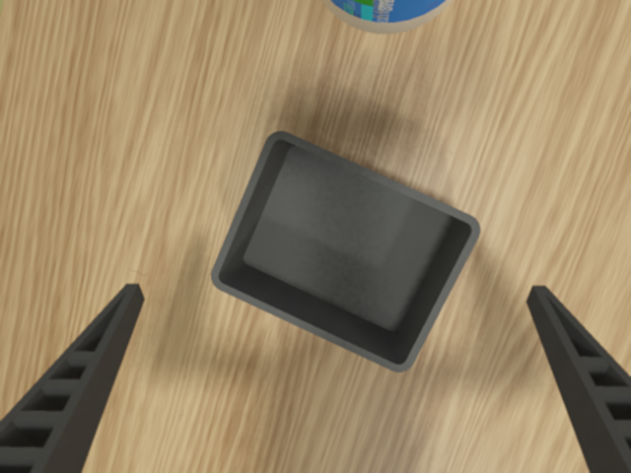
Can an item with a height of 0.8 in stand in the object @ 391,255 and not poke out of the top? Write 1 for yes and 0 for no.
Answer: 1
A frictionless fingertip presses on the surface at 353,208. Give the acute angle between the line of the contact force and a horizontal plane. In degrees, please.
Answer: 90 deg
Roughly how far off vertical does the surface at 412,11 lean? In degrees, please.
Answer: 0 deg
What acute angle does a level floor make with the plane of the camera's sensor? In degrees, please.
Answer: 10 deg
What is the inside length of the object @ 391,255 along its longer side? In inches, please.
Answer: 3.0 in
